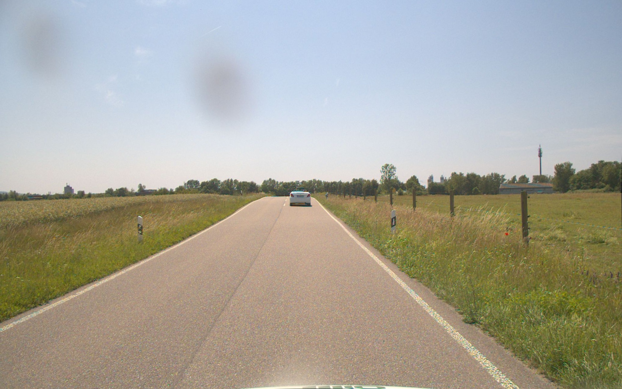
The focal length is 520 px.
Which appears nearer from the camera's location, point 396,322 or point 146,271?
point 396,322

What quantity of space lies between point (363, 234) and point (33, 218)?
13257 mm

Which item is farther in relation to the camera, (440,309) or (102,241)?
(102,241)

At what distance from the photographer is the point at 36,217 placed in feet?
71.7

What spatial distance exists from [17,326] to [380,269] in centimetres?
623

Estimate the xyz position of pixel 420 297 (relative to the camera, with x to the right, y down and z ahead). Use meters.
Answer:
(1.51, 1.46, 7.53)

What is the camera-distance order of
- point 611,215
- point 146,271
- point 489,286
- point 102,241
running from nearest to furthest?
point 489,286, point 146,271, point 102,241, point 611,215

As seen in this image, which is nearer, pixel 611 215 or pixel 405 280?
pixel 405 280

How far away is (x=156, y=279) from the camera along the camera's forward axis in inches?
371

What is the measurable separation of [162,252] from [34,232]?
728 cm

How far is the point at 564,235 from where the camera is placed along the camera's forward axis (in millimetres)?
13777

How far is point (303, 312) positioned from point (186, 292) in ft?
7.75

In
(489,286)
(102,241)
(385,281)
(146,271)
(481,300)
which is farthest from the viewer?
(102,241)

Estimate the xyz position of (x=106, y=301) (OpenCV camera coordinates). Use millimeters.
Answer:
(-3125, 1566, 7797)

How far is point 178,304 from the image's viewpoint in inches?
284

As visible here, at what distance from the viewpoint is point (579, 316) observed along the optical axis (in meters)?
5.58

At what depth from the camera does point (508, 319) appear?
5.71 meters

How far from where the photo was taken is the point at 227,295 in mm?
7597

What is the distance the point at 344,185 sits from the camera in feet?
171

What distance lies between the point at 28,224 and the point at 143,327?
45.8 feet

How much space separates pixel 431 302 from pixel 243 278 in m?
3.38

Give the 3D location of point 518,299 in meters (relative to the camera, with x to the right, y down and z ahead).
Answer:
(2.42, 1.23, 6.24)

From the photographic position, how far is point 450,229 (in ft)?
45.4
